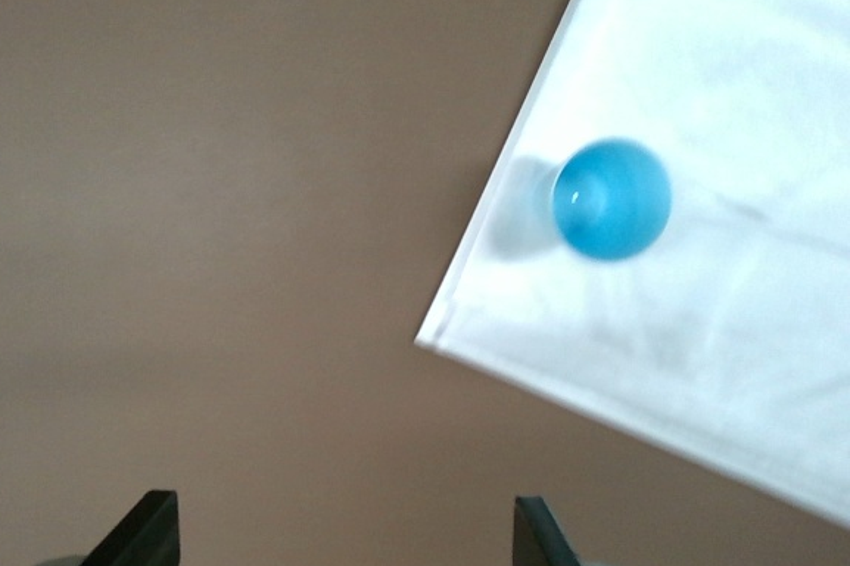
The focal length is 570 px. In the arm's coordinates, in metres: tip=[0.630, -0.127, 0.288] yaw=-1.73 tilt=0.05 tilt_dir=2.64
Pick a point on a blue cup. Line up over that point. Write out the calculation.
Blue cup: at (612, 196)
Going straight down, the gripper lands at: (376, 332)
Gap right in the picture ≈ 0.172 m
Gap up in the picture ≈ 0.103 m
Picture right, in the arm's axes = (cos(yaw), sin(yaw)) = (cos(-1.73), sin(-1.73)) = (-0.159, -0.987)
Picture up, in the arm's axes = (-sin(yaw), cos(yaw)) = (0.987, -0.159)
Move = gap right × picture right + gap up × picture up = 0.172 × (-0.159, -0.987) + 0.103 × (0.987, -0.159) = (0.074, -0.186) m
New position = tip + move = (0.630, -0.127) + (0.074, -0.186) = (0.704, -0.313) m
Length of the move = √(0.074² + (-0.186)²) = 0.200 m
Lined up before the move (within 0.02 m)? 0.200 ≥ 0.02, so no
